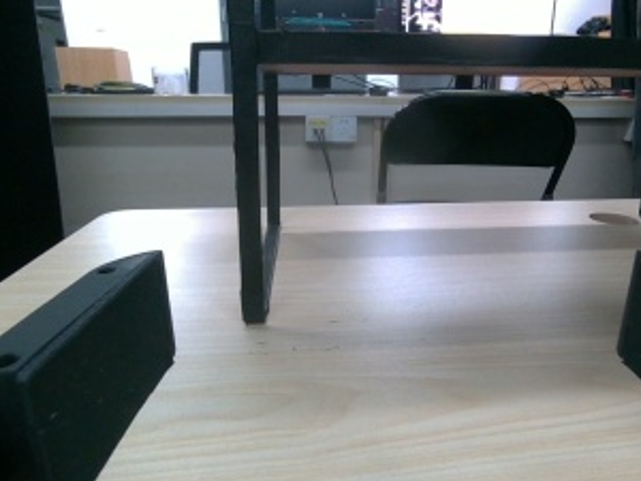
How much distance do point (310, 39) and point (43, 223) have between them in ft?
3.75

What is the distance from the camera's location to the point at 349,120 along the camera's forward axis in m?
1.38

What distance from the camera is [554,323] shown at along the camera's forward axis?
0.22 meters

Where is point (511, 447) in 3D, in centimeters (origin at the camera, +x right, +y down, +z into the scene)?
(5.9, 6.4, 13.9)

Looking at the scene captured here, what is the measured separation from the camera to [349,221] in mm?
426

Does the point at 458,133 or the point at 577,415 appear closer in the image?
the point at 577,415

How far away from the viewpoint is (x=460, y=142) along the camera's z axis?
2.995 feet

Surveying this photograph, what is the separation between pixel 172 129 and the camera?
53.63 inches

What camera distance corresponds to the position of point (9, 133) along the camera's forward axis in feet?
3.58

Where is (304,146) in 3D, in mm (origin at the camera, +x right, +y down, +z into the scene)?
(-45, -279, 1385)

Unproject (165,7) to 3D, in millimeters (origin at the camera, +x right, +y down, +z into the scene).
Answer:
(-1024, -1550, 3124)

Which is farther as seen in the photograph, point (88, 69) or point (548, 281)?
point (88, 69)

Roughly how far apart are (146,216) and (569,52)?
14.15 inches

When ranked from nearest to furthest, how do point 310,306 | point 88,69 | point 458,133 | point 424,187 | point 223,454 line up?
point 223,454 < point 310,306 < point 458,133 < point 424,187 < point 88,69

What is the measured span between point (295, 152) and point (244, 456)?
4.227ft

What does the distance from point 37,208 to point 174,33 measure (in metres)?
2.45

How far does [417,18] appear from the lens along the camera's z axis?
5.690 ft

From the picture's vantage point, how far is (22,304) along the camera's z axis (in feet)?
0.81

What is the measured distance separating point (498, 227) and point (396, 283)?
0.555ft

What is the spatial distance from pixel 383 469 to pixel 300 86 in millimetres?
2002

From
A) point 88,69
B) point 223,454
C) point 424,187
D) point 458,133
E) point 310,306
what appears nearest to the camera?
point 223,454

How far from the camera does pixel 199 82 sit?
2.24 meters

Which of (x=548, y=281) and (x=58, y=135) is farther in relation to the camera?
(x=58, y=135)
